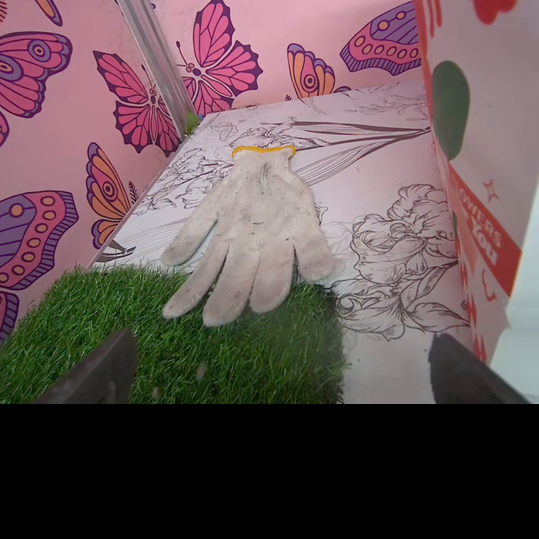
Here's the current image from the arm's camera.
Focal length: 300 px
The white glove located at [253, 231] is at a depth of 11 inches.
